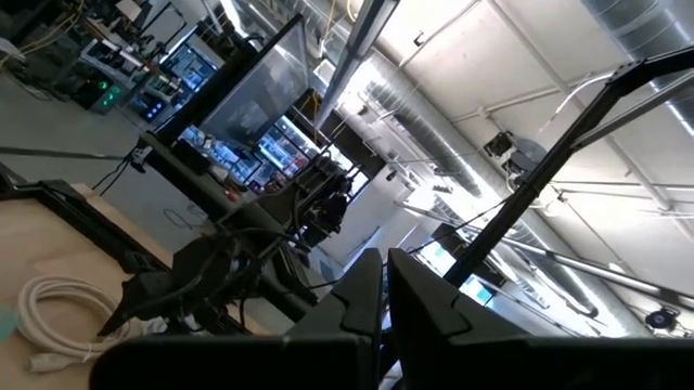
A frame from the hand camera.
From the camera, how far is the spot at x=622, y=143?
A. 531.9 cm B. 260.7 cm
B.
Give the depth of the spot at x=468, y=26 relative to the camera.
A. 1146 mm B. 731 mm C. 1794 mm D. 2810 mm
D.
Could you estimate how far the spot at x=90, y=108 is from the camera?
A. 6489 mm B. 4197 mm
B.
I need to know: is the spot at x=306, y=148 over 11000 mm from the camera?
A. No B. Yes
A.
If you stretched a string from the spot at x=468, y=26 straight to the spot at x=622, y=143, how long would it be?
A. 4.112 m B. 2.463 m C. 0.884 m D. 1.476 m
D.
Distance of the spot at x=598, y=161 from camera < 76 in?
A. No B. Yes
A.
